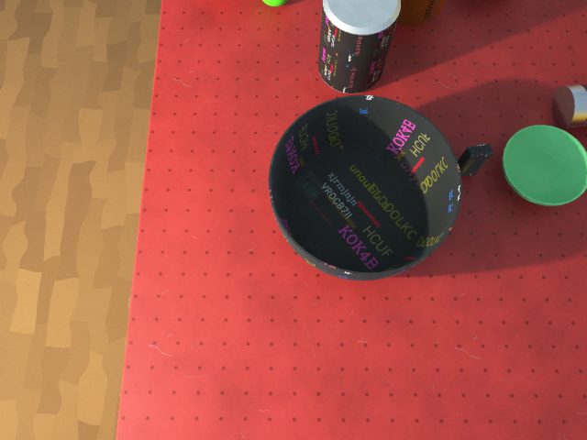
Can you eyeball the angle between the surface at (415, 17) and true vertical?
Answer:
1°
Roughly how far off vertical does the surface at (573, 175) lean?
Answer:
49°
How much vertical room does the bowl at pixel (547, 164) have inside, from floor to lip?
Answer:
2 cm
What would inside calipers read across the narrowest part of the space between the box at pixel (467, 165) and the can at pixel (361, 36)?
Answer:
13 cm
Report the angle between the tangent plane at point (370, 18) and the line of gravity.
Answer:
90°
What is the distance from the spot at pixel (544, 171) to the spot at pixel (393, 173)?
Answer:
16 cm
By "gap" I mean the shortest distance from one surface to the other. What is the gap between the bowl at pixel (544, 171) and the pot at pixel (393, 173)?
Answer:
7 cm
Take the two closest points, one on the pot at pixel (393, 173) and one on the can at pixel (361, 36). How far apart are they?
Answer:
5 cm
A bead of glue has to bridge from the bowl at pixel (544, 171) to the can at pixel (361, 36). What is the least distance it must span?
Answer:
15 cm
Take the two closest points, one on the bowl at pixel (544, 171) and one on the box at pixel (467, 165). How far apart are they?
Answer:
2 cm
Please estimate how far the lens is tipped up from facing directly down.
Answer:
18°
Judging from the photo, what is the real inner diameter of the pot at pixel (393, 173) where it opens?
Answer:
17 cm
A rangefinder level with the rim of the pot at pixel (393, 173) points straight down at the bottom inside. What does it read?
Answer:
7 cm
